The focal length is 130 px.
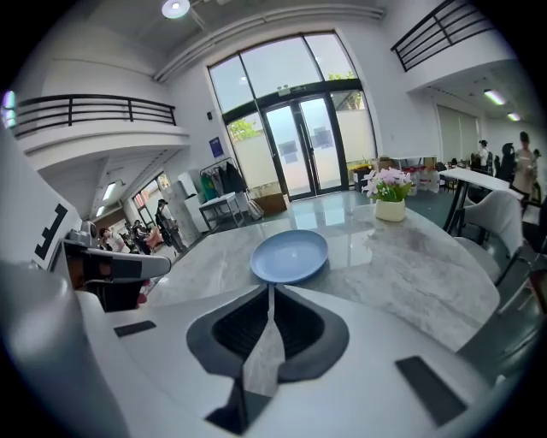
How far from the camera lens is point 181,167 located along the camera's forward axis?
9.749 ft

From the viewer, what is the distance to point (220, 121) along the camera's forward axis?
8.168ft

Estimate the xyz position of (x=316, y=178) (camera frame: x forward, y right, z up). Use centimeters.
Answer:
(297.2, 105.1, 104.8)

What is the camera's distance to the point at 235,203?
254.4 cm

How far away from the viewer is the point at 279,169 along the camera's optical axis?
302.9 centimetres

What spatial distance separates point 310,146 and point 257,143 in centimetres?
127.3

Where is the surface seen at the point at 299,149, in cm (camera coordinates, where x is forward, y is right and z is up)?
(278.5, 61.5, 170.0)

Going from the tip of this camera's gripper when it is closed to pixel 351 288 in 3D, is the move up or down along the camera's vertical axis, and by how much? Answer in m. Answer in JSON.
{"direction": "down", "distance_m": 0.100}

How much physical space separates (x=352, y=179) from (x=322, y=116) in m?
1.66

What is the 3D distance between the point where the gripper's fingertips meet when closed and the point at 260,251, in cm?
35.0

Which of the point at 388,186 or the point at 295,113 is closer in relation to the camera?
the point at 388,186

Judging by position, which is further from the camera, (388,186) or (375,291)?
(388,186)

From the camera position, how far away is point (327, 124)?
245.1 cm

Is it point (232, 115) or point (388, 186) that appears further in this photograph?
point (232, 115)

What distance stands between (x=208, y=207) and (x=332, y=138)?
121.33 inches

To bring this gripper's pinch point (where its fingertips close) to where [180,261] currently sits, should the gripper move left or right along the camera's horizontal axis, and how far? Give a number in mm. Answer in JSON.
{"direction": "left", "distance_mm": 492}

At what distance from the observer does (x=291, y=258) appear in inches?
16.09

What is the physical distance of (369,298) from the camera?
0.21 meters

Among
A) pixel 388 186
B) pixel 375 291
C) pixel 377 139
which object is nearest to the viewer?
pixel 375 291

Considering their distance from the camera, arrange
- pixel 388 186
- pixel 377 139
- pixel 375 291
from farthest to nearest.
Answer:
pixel 377 139 → pixel 388 186 → pixel 375 291

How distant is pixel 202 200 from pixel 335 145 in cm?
350.9

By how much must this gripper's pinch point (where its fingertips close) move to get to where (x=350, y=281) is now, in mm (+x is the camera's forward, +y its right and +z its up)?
(160, 192, -89)

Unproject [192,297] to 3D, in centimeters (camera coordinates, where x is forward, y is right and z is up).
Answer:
(34.6, -26.3, -24.8)

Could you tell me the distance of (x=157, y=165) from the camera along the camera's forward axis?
9.958ft

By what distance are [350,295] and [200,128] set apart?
151.45 inches

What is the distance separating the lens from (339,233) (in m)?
0.44

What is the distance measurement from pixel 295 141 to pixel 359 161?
5.387ft
